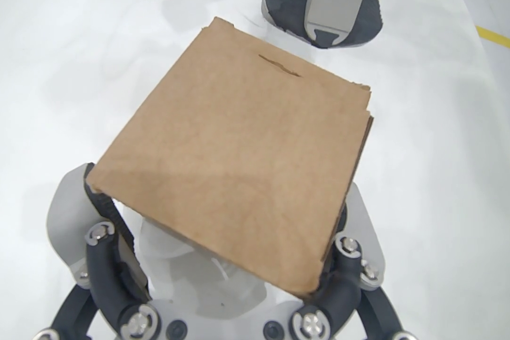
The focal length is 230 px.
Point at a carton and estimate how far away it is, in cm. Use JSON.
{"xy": [242, 147], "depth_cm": 8.3}
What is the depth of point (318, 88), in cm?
9.8
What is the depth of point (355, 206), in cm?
9.9
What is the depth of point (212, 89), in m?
0.09
